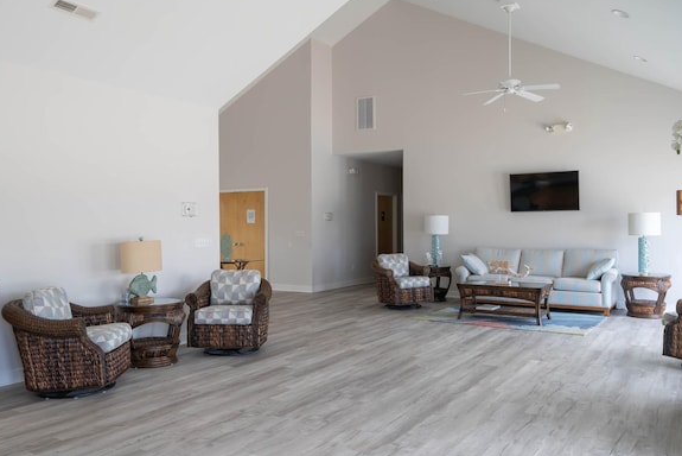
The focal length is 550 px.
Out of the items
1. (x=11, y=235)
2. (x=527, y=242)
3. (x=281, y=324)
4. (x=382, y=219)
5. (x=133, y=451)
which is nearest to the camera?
(x=133, y=451)

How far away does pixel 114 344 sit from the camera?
13.8 ft

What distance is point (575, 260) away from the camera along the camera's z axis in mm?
8071

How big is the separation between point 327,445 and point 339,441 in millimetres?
96

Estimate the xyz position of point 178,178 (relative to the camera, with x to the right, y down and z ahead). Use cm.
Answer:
(-174, -53, 591)

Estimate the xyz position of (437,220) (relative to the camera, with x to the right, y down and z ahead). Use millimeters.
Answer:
(1576, -125, 8938)

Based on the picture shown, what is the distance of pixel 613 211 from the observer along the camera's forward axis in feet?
26.3

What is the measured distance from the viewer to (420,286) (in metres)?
8.14

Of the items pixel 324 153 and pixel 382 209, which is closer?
pixel 324 153

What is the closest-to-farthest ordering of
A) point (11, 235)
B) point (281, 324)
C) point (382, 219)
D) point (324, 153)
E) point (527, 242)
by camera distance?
point (11, 235) < point (281, 324) < point (527, 242) < point (324, 153) < point (382, 219)

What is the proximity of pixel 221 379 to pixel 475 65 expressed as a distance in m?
6.77

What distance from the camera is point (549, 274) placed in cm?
818

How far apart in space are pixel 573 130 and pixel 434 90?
239cm

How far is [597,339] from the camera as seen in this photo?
600 centimetres

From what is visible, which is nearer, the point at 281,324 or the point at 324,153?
the point at 281,324

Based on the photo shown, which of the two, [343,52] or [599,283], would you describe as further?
[343,52]

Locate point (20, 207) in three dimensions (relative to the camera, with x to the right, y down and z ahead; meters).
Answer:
(-2.60, -0.17, 4.51)

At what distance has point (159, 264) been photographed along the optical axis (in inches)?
203

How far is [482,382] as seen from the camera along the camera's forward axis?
4.37 meters

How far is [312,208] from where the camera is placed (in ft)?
33.2

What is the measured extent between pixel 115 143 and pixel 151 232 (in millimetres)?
939

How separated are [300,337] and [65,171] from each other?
2925 mm

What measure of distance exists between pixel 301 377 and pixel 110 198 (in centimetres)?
247
